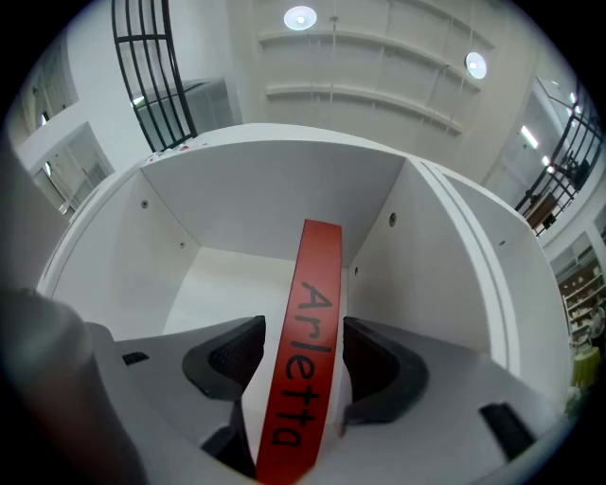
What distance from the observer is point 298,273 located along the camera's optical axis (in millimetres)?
111

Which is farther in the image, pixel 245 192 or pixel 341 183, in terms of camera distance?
pixel 245 192

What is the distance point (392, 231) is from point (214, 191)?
0.791 ft

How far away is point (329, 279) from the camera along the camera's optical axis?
0.109 meters

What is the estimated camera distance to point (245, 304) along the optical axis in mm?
273

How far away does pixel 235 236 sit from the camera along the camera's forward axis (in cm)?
27.8

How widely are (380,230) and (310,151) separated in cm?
12.3

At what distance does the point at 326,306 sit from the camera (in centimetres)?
9.9

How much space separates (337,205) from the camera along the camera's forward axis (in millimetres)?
178

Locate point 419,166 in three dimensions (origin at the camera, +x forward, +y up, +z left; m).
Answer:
(0.101, 0.075, -0.110)

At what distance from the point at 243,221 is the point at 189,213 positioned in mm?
122

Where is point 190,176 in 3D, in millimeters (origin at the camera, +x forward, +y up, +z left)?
(169, 103, 162)

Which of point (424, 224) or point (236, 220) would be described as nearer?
point (424, 224)

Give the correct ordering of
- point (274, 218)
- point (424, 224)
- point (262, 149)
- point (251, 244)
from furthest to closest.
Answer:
point (251, 244)
point (274, 218)
point (262, 149)
point (424, 224)

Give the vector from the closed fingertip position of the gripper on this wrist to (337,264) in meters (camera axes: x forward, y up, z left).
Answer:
(0.010, 0.038, -0.037)

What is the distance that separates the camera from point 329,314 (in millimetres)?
96

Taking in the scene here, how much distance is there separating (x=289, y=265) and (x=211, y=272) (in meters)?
0.188

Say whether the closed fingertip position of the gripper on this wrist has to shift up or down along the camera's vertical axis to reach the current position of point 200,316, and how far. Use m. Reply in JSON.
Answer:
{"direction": "down", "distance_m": 0.098}

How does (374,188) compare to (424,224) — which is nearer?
(424,224)

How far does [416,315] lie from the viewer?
0.081 meters

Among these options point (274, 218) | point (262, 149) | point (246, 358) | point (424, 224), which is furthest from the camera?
point (274, 218)

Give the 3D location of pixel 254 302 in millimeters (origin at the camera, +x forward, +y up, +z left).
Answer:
(276, -115, 96)

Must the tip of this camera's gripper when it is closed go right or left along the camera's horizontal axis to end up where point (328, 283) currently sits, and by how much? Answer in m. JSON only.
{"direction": "right", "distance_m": 0.028}

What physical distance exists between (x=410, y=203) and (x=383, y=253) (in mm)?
64

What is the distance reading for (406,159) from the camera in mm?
111

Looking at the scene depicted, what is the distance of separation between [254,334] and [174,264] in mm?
327

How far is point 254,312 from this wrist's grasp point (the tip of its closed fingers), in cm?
19.6
